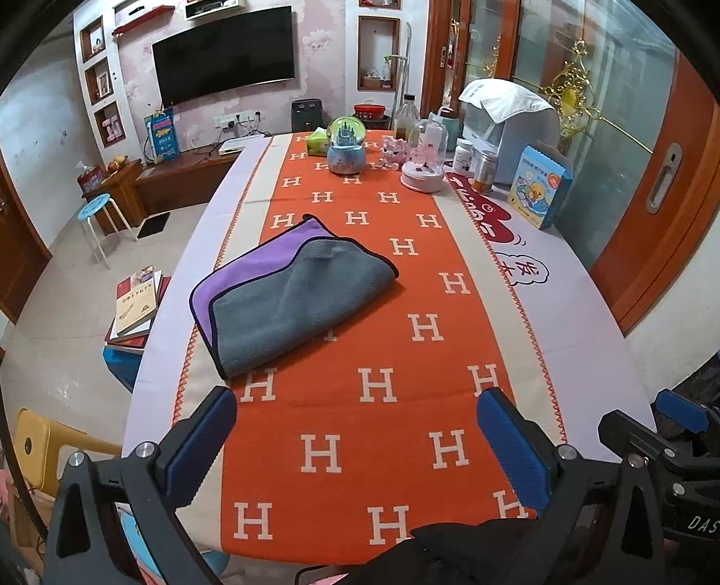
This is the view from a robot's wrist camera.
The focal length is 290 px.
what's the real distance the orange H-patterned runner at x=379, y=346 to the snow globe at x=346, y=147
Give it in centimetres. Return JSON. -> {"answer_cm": 51.3}
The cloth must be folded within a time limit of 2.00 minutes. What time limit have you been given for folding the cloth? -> 2.00 minutes
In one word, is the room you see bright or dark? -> Bright
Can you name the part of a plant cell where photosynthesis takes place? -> The chloroplast
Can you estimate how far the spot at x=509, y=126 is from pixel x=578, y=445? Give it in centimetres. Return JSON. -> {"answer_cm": 70.6}
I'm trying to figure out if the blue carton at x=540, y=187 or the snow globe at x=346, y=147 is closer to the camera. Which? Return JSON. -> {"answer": "blue carton"}
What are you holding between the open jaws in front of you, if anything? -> Nothing
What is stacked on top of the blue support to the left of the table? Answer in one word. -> Books
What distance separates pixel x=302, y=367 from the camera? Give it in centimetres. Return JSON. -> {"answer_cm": 35.8}
